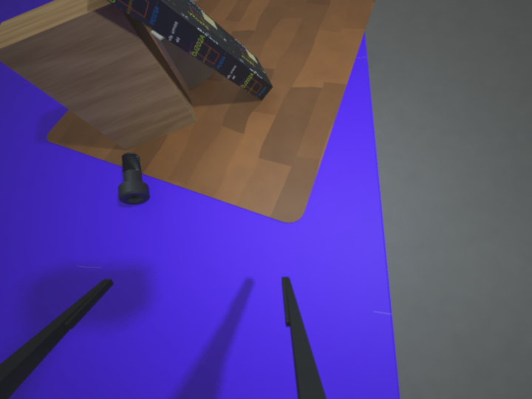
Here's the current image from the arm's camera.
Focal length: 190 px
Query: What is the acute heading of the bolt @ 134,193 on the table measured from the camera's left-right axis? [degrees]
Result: 69
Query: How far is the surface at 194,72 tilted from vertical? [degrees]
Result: 0
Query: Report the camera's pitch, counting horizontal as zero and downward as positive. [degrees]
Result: 68
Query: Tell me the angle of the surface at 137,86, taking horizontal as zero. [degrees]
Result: 90
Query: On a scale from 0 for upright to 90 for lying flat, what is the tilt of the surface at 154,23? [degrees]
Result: 0
